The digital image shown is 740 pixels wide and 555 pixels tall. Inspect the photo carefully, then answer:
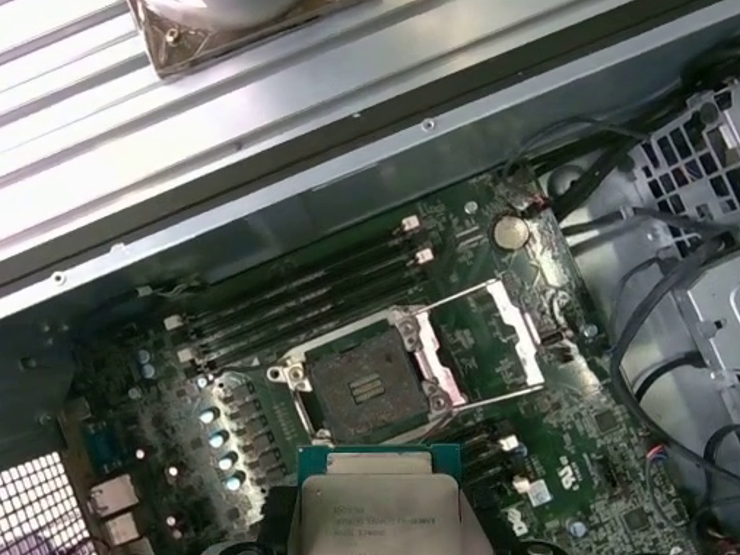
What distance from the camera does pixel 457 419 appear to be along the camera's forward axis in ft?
1.11

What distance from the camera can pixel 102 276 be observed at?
19.9 cm

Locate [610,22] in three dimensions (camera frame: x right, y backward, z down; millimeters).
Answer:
(84, -206, -89)

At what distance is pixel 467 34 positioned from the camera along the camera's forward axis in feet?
1.26

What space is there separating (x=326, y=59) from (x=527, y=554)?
340mm

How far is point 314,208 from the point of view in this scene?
0.891 feet

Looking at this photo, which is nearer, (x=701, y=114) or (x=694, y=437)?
(x=701, y=114)

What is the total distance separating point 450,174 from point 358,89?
96 mm

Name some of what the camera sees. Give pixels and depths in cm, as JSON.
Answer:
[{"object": "cpu", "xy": [378, 552], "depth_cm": 15.3}, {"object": "cover", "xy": [502, 342], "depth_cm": 34.4}]

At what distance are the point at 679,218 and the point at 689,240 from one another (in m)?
0.01

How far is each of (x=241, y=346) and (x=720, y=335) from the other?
0.806 feet

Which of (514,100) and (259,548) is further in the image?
(514,100)

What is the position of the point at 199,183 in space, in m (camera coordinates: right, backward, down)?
(-0.059, -0.198, -0.033)

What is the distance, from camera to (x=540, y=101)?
8.48 inches

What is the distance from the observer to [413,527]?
0.505 feet

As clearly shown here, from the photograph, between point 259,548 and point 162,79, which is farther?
point 162,79

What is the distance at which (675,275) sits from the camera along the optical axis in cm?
28.2

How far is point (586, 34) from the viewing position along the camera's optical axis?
0.21m
